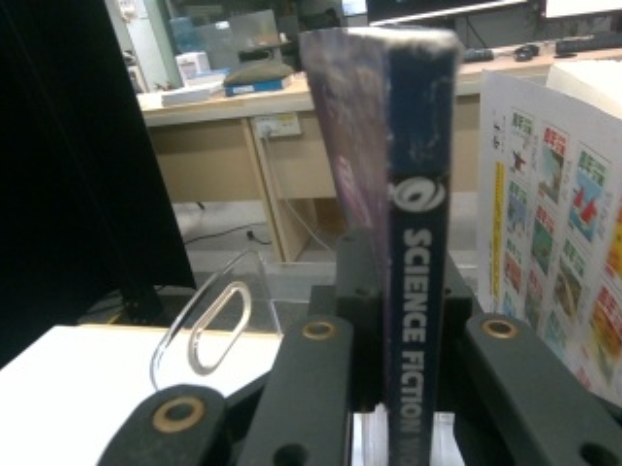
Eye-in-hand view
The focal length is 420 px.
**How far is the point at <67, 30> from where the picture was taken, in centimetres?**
about 120.9 cm

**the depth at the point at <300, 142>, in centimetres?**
about 152.3 cm

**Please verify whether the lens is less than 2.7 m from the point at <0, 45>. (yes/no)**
yes

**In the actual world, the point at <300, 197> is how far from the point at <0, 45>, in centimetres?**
about 98.4 cm

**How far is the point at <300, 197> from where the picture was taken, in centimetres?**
about 166.4 cm

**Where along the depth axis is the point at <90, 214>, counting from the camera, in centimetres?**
about 143.5 cm

